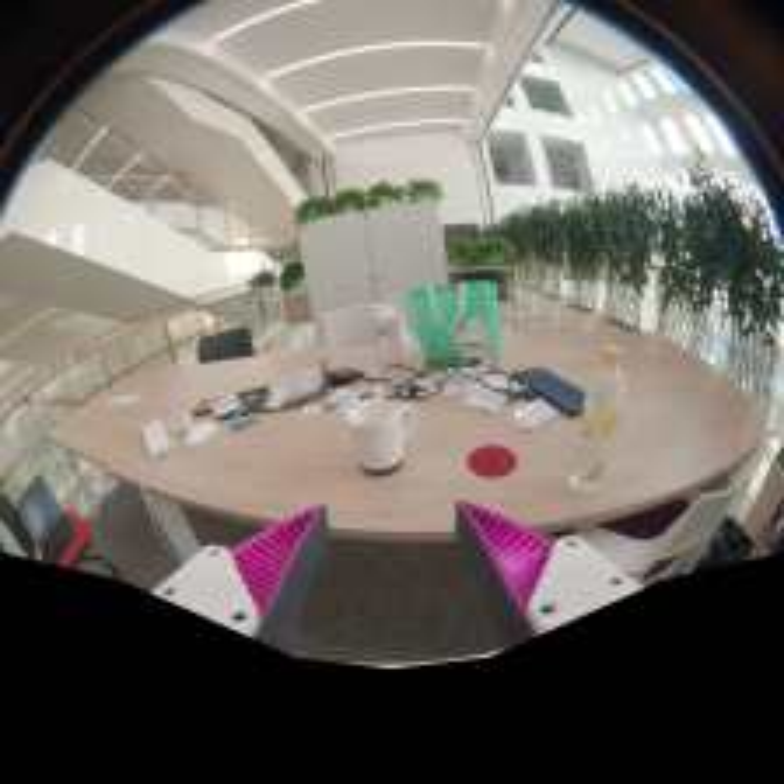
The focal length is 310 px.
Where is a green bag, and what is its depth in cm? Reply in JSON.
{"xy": [453, 327], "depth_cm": 88.6}
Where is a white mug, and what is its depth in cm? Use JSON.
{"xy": [376, 435], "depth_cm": 46.7}
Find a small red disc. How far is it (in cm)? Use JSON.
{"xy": [491, 460], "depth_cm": 49.7}
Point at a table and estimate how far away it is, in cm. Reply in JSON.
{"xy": [211, 484], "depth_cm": 51.6}
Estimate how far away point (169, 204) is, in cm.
330.5
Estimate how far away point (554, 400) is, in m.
0.625
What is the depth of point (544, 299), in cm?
429.4
